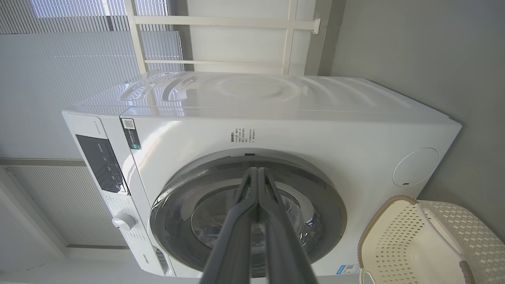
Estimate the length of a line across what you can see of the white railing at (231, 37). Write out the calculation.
True size ≈ 78.7 cm
Opposite edges: (131, 37), (292, 37)
Size in the image = 292 - 131 = 161 px
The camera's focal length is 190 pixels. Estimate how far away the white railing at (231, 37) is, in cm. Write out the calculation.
Distance = focal length × true size / size in the image = 190 × 78.7 / 161 = 92.9 cm
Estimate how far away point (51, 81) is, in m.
1.081
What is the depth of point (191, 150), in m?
0.377
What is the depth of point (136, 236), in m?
0.518
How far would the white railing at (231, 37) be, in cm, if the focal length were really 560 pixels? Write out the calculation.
Distance = focal length × true size / size in the image = 560 × 78.7 / 161 = 273.7 cm
